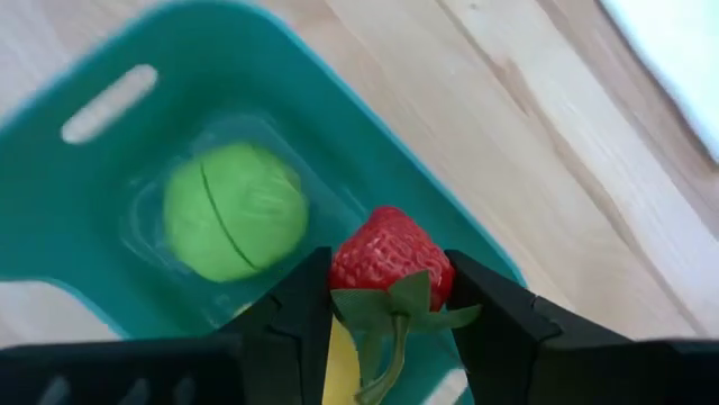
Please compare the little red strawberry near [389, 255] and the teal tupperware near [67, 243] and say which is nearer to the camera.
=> The little red strawberry is nearer.
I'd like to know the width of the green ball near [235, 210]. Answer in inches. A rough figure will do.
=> About 2in, judging by the image.
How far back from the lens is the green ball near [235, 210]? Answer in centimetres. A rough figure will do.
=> 12cm.
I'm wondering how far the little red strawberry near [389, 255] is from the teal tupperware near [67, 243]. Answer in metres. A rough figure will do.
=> Roughly 0.11m in a straight line.
